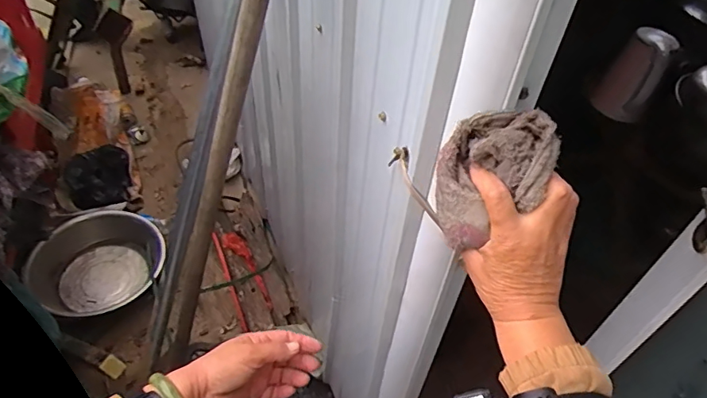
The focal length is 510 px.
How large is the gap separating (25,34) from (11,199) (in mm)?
847

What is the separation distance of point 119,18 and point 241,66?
3.613 feet

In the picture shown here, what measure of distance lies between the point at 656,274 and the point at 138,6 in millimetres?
2398

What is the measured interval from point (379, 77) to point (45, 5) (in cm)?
205.6

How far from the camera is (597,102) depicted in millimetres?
1430

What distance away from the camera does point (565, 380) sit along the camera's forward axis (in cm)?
38.2

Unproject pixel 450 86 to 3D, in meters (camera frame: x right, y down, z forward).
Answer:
(0.087, -0.100, 0.452)

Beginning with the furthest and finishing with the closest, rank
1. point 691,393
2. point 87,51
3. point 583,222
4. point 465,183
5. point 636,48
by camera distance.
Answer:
point 87,51
point 583,222
point 636,48
point 691,393
point 465,183

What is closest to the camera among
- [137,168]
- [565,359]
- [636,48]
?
[565,359]

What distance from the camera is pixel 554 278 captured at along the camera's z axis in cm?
43.5

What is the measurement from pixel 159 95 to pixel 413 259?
1748mm

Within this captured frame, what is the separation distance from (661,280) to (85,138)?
181.8 centimetres

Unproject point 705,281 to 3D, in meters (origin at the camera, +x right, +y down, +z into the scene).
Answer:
(0.448, 0.105, 0.633)

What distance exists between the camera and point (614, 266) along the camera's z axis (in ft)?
4.48

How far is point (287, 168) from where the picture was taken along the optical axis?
1.39 metres

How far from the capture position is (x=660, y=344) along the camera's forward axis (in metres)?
0.71

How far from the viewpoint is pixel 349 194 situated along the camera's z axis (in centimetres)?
84.3

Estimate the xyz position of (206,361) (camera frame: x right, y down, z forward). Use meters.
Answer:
(-0.154, 0.170, 0.538)

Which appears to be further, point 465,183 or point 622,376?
point 622,376

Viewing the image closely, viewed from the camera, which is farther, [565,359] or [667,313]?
[667,313]

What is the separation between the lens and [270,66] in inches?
43.81

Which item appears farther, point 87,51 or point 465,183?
point 87,51

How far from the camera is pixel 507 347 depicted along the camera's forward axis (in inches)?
16.97
